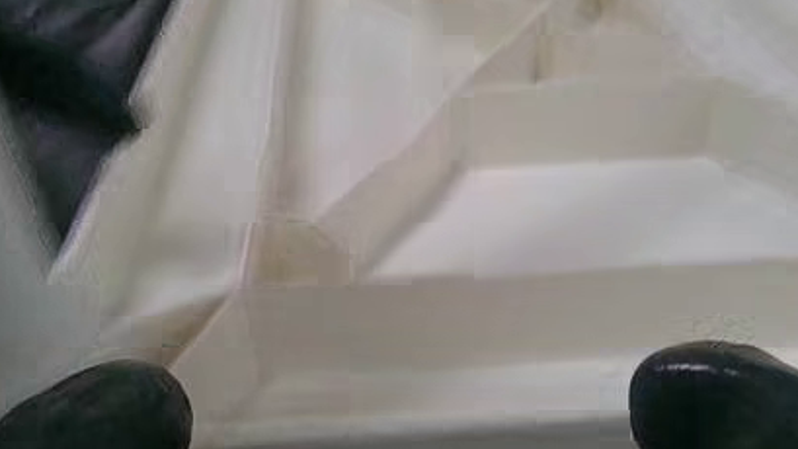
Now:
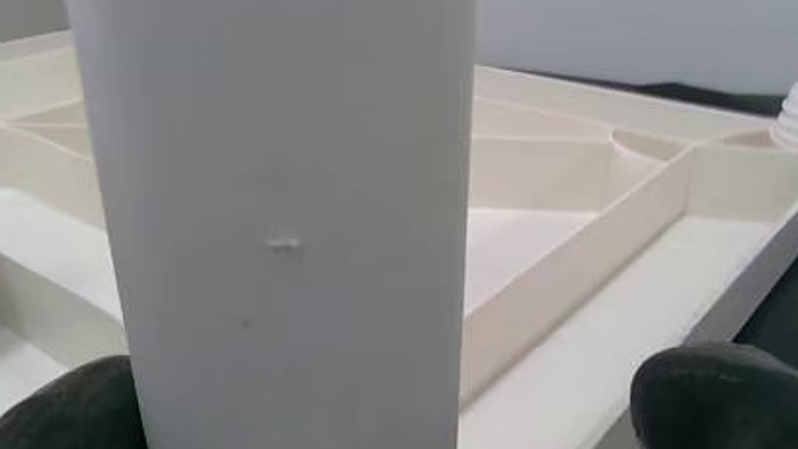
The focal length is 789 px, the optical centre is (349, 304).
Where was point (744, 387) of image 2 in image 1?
on the gripper
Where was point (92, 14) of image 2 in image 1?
moved
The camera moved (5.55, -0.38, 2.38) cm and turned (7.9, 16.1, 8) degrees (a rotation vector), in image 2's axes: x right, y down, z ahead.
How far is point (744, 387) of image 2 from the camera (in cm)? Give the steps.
In image 1: it moves with the camera, so can't triangulate
Depth ≈ 8.2 cm
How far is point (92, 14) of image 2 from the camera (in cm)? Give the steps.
In image 1: it moved, so can't triangulate
Depth ≈ 6.6 cm
